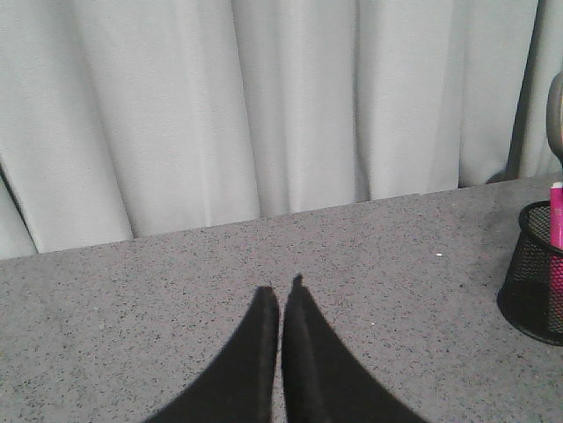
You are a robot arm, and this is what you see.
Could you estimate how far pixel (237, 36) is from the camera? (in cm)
46.2
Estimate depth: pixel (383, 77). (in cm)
51.1
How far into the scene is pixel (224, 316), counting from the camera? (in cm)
41.9
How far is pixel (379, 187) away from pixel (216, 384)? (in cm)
54.1
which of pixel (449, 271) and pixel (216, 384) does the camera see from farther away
pixel (449, 271)
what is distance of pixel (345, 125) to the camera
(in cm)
53.1
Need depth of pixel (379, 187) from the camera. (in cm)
58.9
